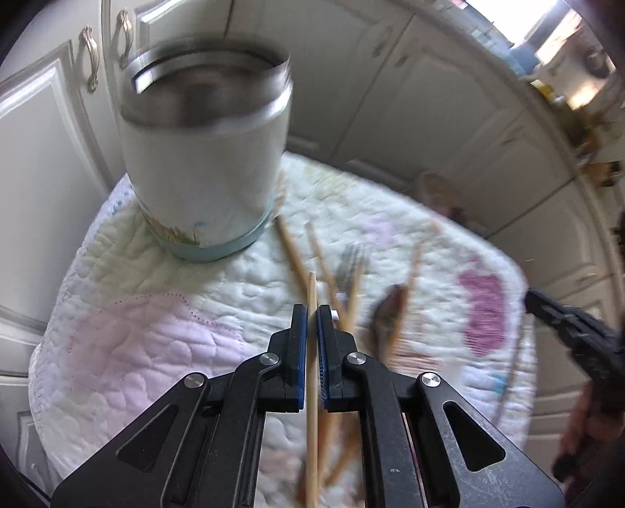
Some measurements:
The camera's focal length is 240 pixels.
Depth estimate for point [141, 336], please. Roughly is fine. Estimated at 13cm.
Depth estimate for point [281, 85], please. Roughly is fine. Estimated at 9cm.
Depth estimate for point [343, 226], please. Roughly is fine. Estimated at 21cm.
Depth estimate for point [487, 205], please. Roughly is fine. Estimated at 84cm.
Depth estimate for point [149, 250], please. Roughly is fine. Estimated at 15cm.
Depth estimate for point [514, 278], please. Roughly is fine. Estimated at 29cm.
